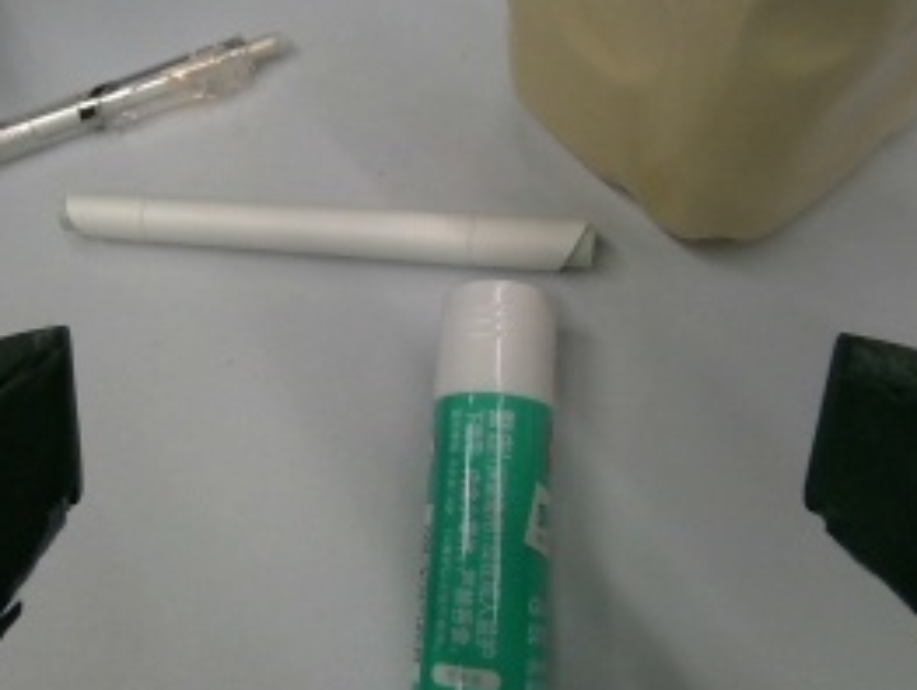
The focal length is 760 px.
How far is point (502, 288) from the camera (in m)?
0.161
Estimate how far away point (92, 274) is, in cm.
21.6
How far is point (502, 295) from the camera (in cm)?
16.1
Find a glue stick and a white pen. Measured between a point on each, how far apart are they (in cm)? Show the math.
Glue stick: at (484, 569), depth ≈ 13.9 cm
White pen: at (208, 75), depth ≈ 23.1 cm
Difference in the image plane ≈ 13.6 cm
Depth difference = 23.1 - 13.9 = 9.2 cm
Straight-line distance = sqrt(difference in the image plane^2 + depth difference^2) = sqrt(13.6^2 + 9.2^2) = 16.4 cm
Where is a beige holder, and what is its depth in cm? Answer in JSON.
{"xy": [754, 12], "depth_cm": 11.0}
